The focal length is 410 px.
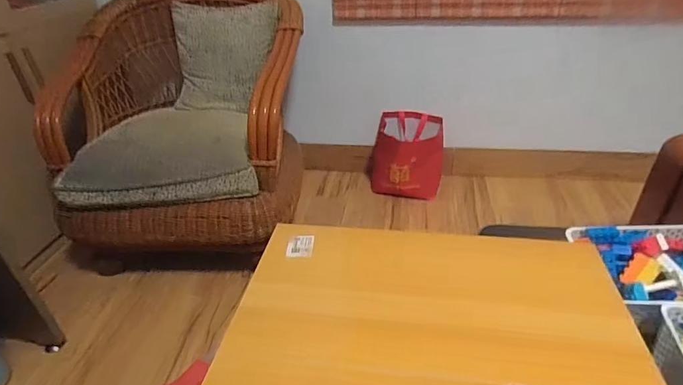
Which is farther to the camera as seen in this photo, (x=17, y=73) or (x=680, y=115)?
(x=680, y=115)

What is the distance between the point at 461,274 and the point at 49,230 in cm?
149.6

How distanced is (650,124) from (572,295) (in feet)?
4.48

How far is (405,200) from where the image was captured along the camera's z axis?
69.64 inches

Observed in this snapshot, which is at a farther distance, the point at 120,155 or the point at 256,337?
the point at 120,155

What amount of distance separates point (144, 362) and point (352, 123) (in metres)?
1.18

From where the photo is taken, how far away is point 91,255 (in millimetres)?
1371

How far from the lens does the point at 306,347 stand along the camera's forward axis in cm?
71.5

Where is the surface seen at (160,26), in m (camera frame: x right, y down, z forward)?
(-0.727, -0.664, 1.623)

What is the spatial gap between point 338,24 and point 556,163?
3.756 feet

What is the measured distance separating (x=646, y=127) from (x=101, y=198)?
2045 mm

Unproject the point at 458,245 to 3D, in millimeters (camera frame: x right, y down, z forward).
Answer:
(231, 103, 810)

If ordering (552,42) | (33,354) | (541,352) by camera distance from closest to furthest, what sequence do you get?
(541,352) < (33,354) < (552,42)

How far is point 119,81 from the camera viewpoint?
152.0 centimetres

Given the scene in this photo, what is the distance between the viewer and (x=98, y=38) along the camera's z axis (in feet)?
4.85

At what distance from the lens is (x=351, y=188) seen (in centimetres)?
186.3

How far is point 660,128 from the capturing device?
5.479 feet

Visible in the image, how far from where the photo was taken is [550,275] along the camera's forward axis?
2.444ft

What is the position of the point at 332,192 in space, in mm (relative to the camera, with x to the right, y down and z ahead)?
(-40, 0, 1835)

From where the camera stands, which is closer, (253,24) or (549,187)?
(253,24)

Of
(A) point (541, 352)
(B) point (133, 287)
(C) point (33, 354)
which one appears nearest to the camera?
(A) point (541, 352)

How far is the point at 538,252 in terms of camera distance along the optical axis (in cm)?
76.3

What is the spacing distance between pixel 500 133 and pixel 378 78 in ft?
1.97
